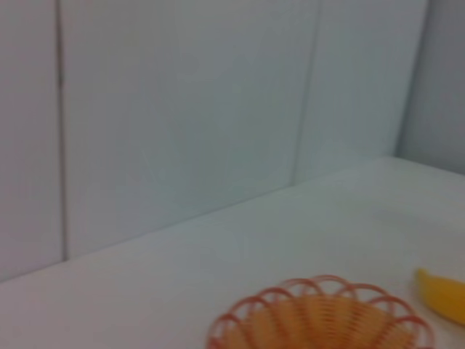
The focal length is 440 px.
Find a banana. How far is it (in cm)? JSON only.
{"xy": [441, 294], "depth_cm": 41.3}
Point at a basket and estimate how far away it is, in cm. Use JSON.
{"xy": [315, 313], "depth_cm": 36.3}
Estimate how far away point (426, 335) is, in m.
0.38
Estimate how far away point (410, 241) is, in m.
0.56
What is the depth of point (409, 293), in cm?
44.8
